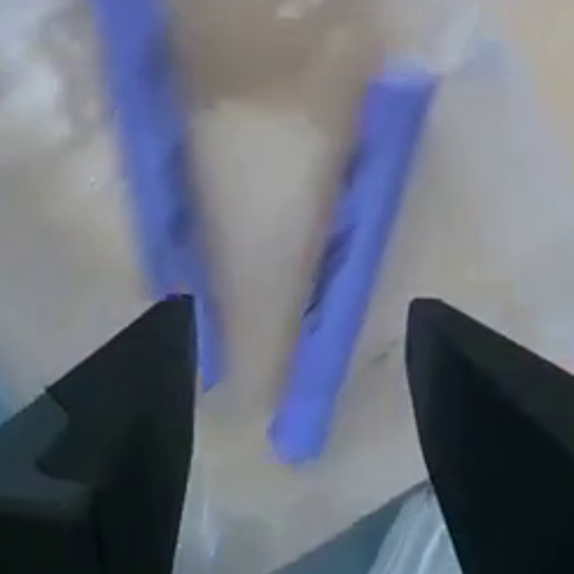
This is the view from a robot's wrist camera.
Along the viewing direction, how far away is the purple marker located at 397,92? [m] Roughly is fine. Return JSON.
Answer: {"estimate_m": 0.20}
